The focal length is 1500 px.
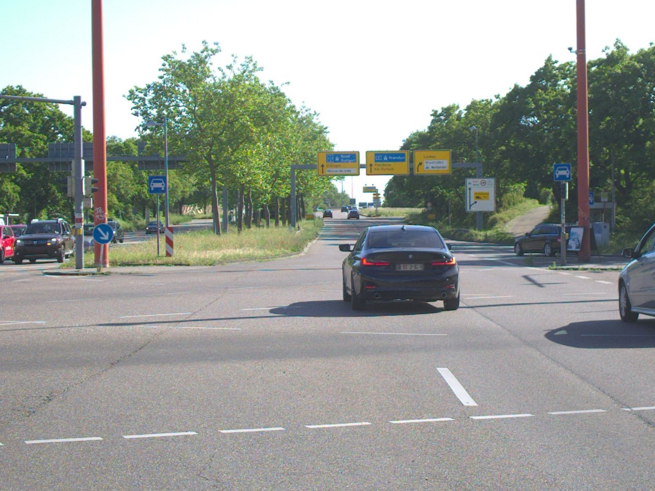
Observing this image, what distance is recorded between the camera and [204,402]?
12728mm

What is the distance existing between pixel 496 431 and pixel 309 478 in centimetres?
246

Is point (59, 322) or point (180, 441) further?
point (59, 322)

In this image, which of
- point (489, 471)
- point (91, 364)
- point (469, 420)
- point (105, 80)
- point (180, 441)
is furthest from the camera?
point (105, 80)

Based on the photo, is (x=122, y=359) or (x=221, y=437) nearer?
(x=221, y=437)

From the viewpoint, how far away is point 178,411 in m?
12.2

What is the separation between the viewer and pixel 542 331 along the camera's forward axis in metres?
20.6

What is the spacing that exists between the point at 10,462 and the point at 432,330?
11351mm

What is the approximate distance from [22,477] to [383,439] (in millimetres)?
2801

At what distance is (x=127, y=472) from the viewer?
9418 millimetres

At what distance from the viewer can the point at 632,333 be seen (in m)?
20.3

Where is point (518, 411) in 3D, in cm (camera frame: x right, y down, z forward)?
(157, 135, 1230)

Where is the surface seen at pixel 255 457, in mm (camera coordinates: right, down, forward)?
(-480, 1402, 9963)

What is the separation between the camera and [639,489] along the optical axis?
8.91 metres

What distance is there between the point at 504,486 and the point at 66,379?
21.9 feet

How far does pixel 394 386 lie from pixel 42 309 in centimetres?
1261

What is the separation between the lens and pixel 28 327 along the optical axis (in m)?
21.3

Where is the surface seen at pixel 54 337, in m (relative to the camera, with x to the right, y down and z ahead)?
(-3.55, 1.19, 19.44)

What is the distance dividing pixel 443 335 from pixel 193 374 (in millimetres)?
5686

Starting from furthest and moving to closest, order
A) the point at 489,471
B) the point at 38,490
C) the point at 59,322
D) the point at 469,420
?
the point at 59,322 > the point at 469,420 > the point at 489,471 > the point at 38,490

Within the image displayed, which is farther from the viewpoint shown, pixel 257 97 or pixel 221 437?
pixel 257 97

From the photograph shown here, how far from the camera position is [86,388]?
13.7 metres

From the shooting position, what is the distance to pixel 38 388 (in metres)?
13.8
